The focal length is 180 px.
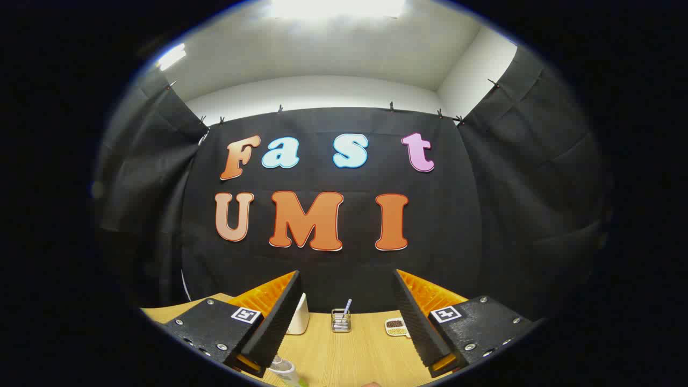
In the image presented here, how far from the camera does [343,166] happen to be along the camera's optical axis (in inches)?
33.44

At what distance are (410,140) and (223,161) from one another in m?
1.190

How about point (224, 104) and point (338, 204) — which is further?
point (224, 104)

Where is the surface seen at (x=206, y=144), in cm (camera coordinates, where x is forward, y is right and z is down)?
(104.1, -118.7, -53.9)

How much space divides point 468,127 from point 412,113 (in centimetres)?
40.2

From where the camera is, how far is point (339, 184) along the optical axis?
2.678ft

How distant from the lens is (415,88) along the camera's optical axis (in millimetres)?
1715

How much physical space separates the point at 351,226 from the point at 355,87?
1886mm

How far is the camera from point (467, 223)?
0.731 meters

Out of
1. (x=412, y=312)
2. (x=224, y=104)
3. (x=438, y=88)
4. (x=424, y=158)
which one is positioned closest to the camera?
(x=412, y=312)

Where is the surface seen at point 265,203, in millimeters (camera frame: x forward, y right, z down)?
(802, -407, 17)

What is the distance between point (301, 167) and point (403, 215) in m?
0.566

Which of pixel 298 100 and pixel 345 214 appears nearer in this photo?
pixel 345 214

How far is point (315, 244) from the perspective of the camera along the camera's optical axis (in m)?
0.732

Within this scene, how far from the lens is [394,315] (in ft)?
1.990

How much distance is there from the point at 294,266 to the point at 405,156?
82.1 cm

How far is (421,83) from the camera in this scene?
5.550ft

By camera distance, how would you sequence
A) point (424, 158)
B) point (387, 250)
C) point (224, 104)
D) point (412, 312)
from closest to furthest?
point (412, 312)
point (387, 250)
point (424, 158)
point (224, 104)

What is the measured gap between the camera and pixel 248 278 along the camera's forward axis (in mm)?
706

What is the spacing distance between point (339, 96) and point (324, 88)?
0.277 metres

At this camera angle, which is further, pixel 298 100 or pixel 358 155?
pixel 298 100

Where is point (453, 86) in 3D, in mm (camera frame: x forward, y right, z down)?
(1329, 1213, -1518)

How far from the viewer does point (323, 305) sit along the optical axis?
2.176ft
